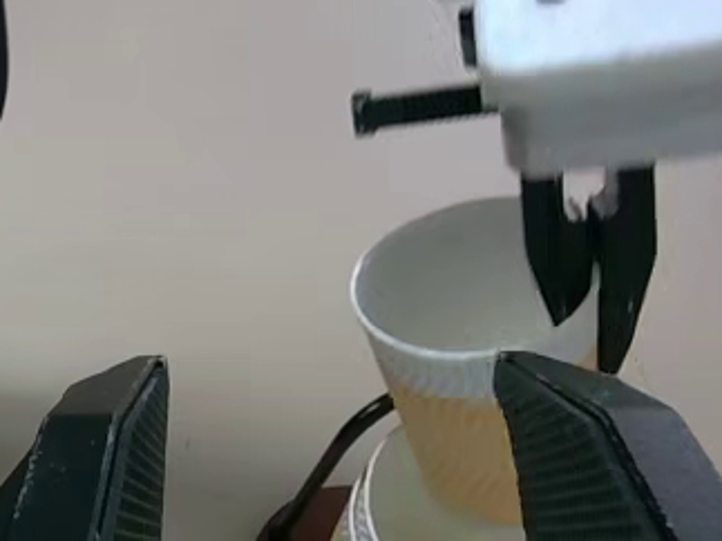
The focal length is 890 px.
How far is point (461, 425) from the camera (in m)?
0.24
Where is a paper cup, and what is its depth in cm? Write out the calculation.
Position in the image: (452, 267)
Edge pixels: (395, 402), (595, 319)
Apparent size = sqrt((595 - 395)**2 + (402 - 319)**2) = 217 px
Actual size ~ 5.8 cm
Distance from the camera = focal length * actual size / apparent size = 890 * 5.8 / 217 = 23.8 cm
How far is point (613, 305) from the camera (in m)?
0.23
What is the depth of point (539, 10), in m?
0.15
